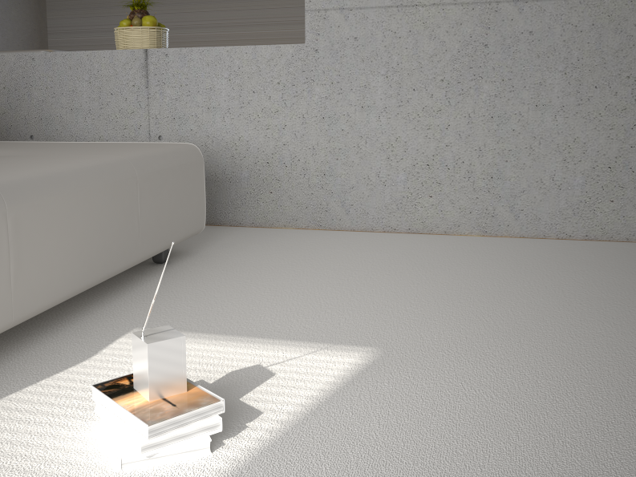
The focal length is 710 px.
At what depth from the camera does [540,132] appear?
11.7ft

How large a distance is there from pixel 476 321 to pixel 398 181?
1495 mm

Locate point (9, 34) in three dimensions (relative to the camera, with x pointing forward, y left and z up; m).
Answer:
(7.79, 3.53, 2.32)

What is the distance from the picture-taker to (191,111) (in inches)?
155

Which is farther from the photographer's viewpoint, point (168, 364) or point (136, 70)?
point (136, 70)

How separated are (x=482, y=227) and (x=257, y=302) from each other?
1.58m

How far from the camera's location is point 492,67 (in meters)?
3.54

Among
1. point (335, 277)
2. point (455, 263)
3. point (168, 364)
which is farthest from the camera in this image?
point (455, 263)

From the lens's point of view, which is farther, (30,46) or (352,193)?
(30,46)

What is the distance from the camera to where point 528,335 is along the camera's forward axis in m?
2.25

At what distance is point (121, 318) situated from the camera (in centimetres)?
242

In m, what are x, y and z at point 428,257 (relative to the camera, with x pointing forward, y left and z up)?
(3.26, -0.50, -0.08)

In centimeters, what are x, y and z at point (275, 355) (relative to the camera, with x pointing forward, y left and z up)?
(209, 12, -34)

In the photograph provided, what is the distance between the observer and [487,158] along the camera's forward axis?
364 centimetres

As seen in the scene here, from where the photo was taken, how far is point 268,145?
3.89 meters

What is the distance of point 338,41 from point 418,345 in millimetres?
2046

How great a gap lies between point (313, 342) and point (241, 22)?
642 cm

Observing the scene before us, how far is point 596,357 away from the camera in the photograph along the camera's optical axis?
81.8 inches

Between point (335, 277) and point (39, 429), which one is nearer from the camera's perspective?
point (39, 429)

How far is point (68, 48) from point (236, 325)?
285 inches

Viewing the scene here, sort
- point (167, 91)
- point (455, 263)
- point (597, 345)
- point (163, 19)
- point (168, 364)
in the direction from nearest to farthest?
point (168, 364), point (597, 345), point (455, 263), point (167, 91), point (163, 19)

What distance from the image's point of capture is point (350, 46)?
3.67 m

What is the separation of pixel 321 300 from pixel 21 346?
3.37 ft
